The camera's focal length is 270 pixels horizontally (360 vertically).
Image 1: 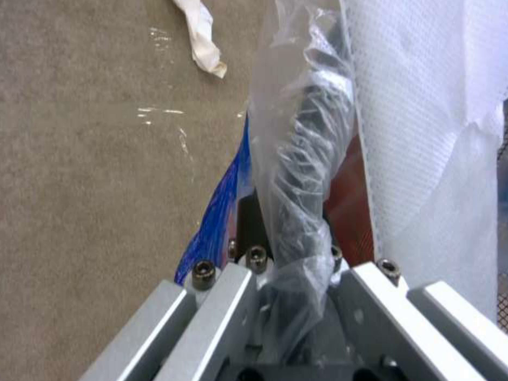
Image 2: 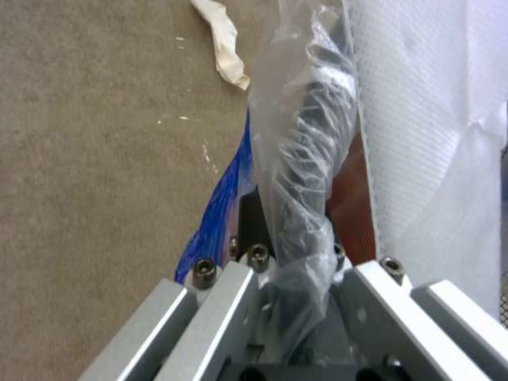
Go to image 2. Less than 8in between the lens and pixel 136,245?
no
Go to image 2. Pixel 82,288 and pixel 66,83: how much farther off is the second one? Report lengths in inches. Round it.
about 4in
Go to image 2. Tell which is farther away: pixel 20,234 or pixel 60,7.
pixel 60,7
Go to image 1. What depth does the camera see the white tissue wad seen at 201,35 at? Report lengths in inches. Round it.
about 24in
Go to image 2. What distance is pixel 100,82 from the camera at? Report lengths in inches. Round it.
about 19in
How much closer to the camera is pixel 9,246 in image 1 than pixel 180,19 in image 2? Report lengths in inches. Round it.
12in
